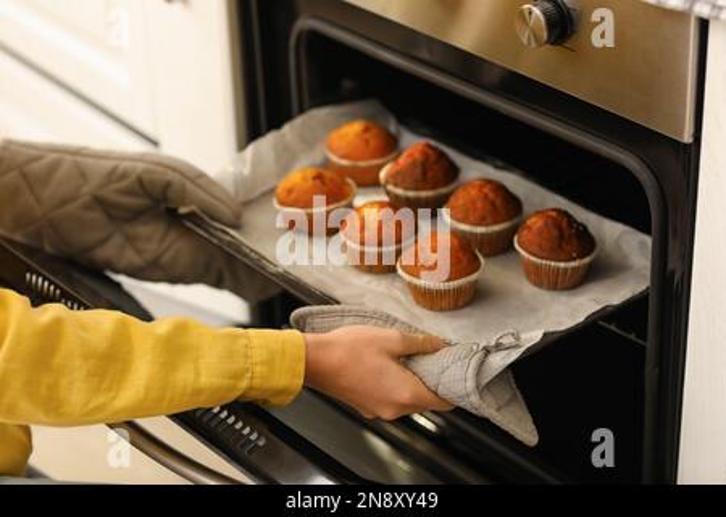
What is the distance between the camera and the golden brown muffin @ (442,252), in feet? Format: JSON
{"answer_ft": 6.0}
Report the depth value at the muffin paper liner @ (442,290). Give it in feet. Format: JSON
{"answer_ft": 5.9}
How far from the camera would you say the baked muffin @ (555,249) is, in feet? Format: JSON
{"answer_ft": 6.0}
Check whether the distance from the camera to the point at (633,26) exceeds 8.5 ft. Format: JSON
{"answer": false}
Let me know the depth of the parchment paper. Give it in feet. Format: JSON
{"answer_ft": 6.2}
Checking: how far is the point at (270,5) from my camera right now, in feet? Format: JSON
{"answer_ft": 6.6}
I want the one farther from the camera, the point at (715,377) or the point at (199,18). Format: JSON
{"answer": "point at (199,18)"}
